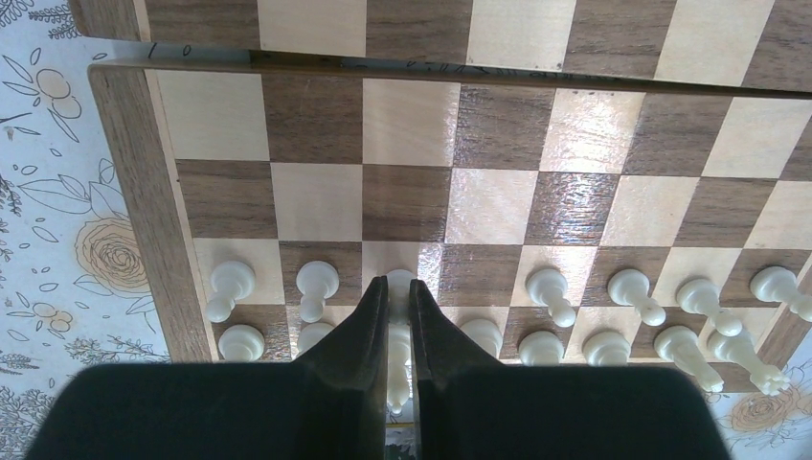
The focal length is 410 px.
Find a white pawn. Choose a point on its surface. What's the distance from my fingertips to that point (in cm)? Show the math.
Where the fingertips would meet: pixel (402, 286), depth ≈ 14.9 cm
White pawn: pixel (630, 285), depth ≈ 16.4 cm
Forward = object depth - fingertip depth = 16.4 - 14.9 = 1.5 cm
Right of the fingertips ≈ 9.1 cm
Down from the fingertips ≈ 0.2 cm
Distance = √(forward² + right² + down²) = √(1.5² + 9.1² + 0.2²) = 9.2 cm
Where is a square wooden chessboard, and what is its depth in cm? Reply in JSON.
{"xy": [469, 182], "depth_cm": 14.4}
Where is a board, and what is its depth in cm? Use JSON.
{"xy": [732, 43], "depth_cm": 12.8}
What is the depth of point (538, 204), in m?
0.15
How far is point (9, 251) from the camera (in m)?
0.17
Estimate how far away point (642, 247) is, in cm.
16.2
